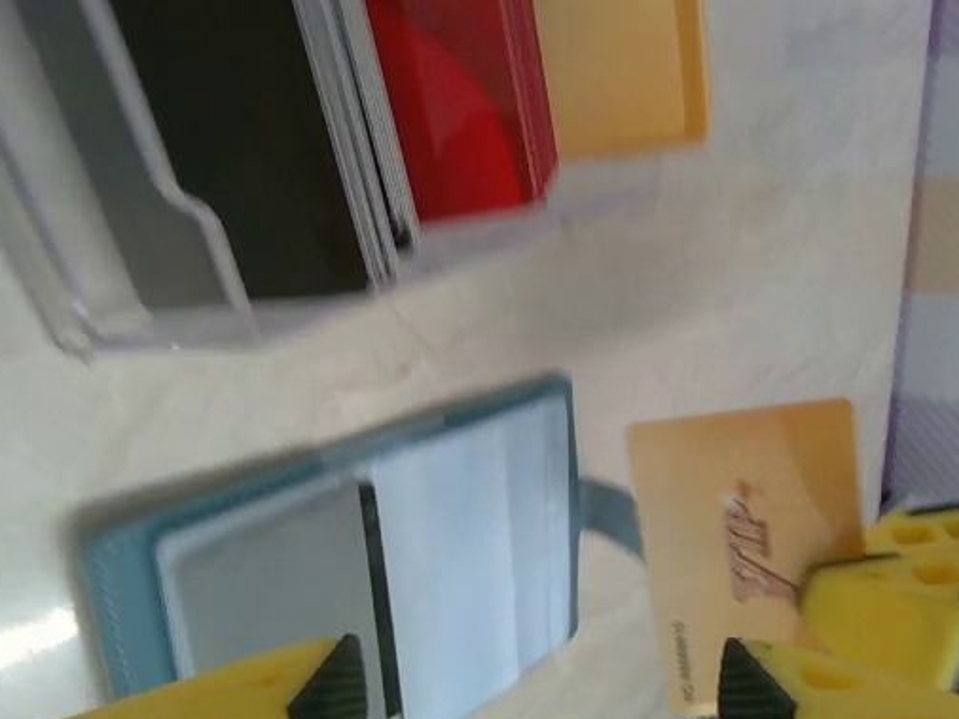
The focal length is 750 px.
What is the current distance between the fingertips and the red card at (444, 73)? In inches, please. Just the number.
4.1

Are the gripper fingertips closer than 7 in to the black card at (226, 92)?
Yes.

